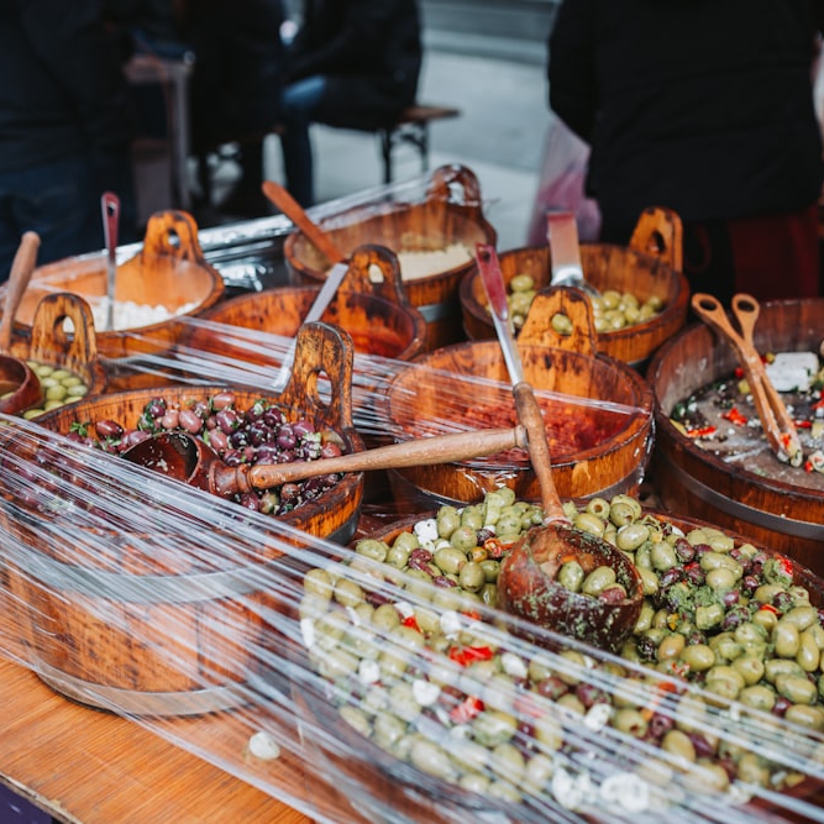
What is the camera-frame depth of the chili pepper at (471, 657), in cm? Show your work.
Opposite edges: (448, 658), (494, 652)
Physical size parallel to the image plane ≈ 6.7 cm
Apparent size = sqrt((494 - 448)^2 + (658 - 652)^2) = 46 px
Focal length ≈ 980 px
Distance from the camera = focal length * physical size / apparent size = 980 * 6.7 / 46 = 142.7 cm
